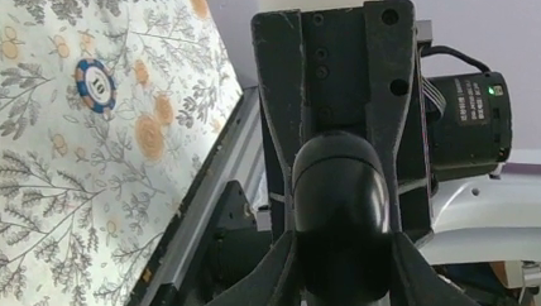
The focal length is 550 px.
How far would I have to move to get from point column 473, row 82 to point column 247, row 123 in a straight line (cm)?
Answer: Roughly 39.6 cm.
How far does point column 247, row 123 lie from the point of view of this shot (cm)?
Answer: It's 67.2 cm away.
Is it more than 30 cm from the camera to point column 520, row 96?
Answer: yes
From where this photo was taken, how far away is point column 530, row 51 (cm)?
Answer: 66.7 cm from the camera.
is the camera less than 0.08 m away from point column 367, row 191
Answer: no
